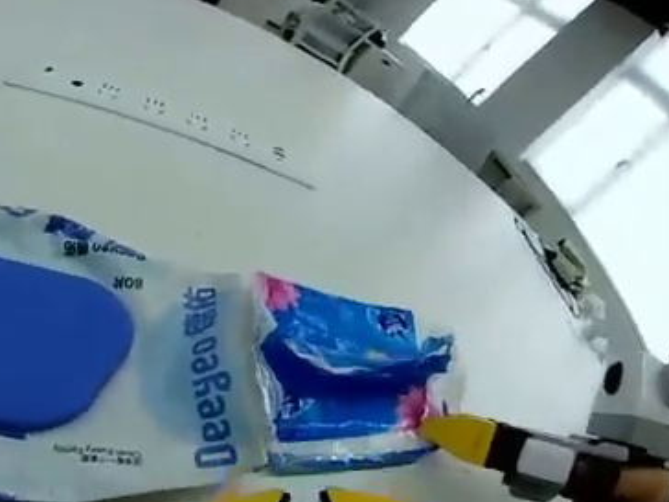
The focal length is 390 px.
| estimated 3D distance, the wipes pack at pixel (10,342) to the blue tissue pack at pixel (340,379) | 15.6 cm |
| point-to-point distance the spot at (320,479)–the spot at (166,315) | 10.9 cm |
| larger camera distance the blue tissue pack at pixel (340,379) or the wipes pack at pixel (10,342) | The blue tissue pack |
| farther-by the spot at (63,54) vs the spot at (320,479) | 9.2 cm |
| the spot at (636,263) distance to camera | 171.8 cm |
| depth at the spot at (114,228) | 18.5 cm |
